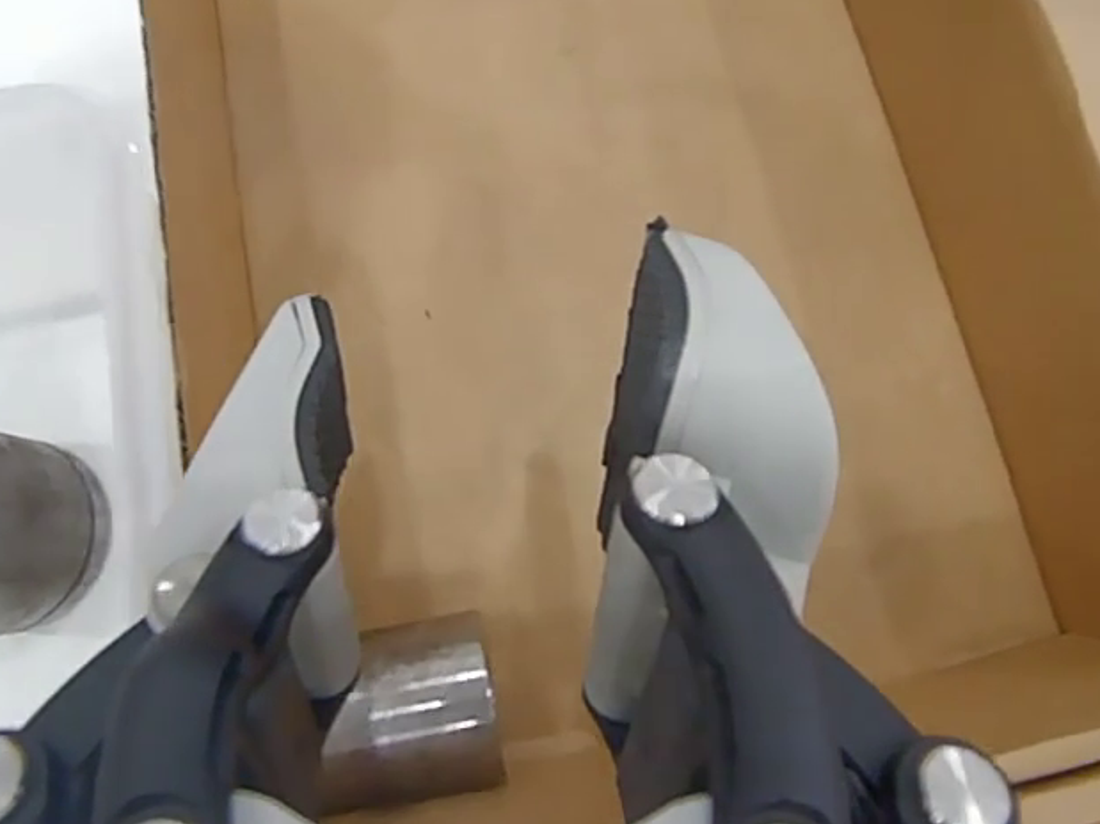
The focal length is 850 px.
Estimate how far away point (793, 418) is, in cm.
10.0
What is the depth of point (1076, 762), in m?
0.152
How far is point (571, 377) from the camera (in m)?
0.237
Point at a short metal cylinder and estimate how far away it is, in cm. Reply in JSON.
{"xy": [423, 705], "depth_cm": 18.4}
